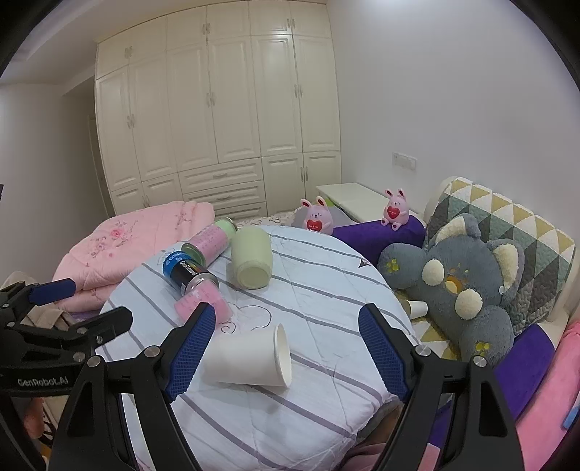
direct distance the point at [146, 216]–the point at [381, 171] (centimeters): 170
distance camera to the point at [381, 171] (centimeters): 149
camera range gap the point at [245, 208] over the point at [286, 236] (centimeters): 160
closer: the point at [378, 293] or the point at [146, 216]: point at [378, 293]
